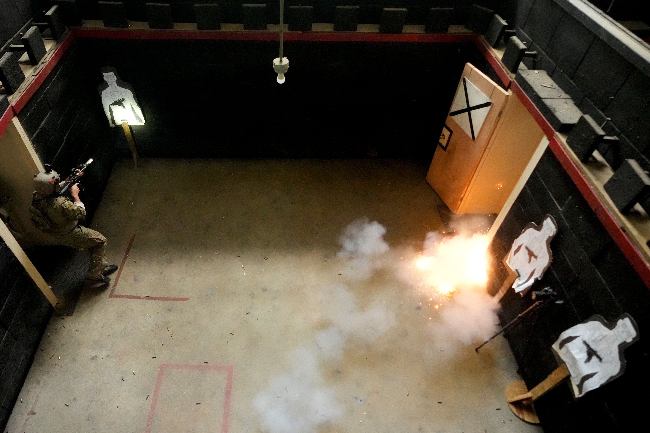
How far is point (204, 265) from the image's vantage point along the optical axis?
5793 millimetres

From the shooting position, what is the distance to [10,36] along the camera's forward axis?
475 centimetres

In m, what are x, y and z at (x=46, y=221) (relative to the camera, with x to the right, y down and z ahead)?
(-3.23, 0.06, 4.70)

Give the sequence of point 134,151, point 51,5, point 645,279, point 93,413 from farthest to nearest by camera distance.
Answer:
1. point 134,151
2. point 51,5
3. point 93,413
4. point 645,279

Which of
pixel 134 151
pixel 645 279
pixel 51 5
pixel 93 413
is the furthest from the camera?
pixel 134 151

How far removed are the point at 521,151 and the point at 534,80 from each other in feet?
4.40

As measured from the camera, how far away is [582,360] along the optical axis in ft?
12.0

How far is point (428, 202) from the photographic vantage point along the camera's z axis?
6.89 metres

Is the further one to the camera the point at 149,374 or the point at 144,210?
the point at 144,210

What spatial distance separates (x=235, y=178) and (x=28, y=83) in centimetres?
315

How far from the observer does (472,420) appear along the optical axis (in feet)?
14.9

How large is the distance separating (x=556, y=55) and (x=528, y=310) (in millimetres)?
2828

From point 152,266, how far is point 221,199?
156 centimetres

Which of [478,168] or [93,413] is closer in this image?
[93,413]

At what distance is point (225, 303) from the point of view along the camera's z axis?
5402mm

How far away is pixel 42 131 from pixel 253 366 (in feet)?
12.7

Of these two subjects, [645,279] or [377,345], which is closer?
[645,279]

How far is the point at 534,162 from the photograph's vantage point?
4.61m

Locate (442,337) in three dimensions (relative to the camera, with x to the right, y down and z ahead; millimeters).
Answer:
(1503, 1542, 5184)

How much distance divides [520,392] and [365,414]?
1.83 meters

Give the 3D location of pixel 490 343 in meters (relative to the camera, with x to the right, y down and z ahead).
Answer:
(2.11, 1.62, 5.18)

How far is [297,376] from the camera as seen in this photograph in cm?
479

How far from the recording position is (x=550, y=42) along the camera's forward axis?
461 centimetres
